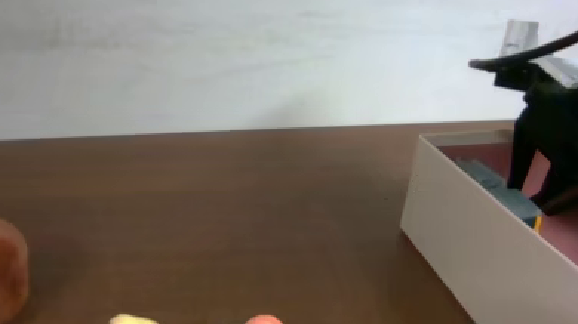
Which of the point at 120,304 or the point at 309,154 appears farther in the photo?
the point at 309,154

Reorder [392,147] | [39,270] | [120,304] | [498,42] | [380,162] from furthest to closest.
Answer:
[498,42] → [392,147] → [380,162] → [39,270] → [120,304]

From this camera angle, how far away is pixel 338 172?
52.8 centimetres

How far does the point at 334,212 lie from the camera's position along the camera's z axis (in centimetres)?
45.9

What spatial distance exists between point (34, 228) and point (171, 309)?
6.53 inches

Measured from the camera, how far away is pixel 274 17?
560mm

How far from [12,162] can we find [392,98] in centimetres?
46.6

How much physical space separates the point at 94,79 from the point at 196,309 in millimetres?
334

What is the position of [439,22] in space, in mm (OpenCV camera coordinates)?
(177, -166, 608)

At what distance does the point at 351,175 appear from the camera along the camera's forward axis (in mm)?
527

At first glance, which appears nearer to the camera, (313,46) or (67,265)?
(67,265)

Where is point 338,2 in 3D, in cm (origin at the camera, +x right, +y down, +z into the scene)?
(5.4, -18.3, 56.9)

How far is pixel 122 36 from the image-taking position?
1.738ft

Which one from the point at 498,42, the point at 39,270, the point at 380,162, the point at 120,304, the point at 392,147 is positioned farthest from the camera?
the point at 498,42

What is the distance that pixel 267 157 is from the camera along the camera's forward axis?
551 millimetres

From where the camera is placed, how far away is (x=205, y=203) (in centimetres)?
45.5

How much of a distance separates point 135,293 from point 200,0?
13.24 inches

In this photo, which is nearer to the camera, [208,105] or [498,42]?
[208,105]

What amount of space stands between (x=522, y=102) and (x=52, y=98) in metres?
0.605

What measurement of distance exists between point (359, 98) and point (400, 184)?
15.6cm

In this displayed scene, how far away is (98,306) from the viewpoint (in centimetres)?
32.6

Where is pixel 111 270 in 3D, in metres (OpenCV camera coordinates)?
(-0.139, 0.085, 0.361)

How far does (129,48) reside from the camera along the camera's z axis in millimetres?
537
